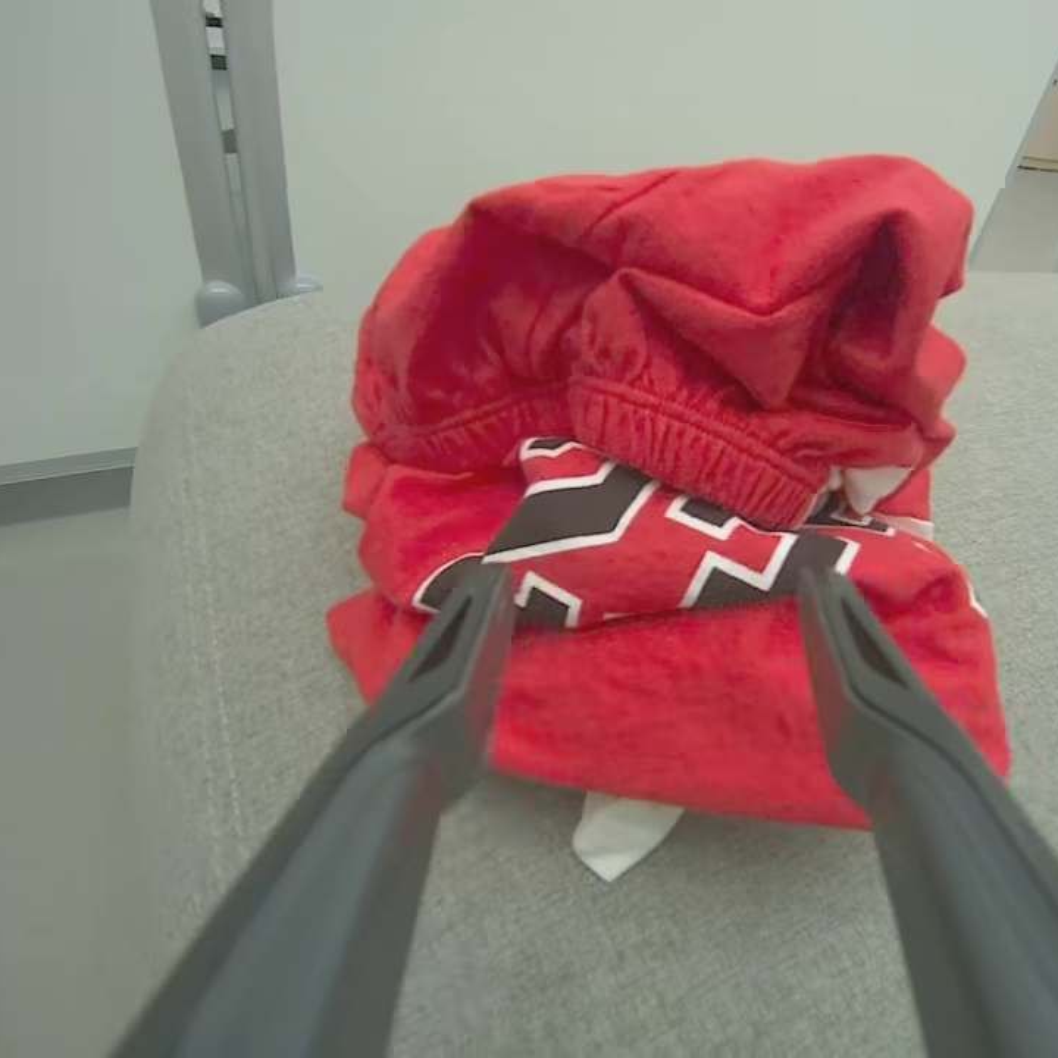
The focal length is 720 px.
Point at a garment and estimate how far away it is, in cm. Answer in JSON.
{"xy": [659, 369], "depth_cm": 15.0}
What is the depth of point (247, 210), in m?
0.591
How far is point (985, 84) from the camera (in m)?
0.855
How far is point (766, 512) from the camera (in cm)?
15.0
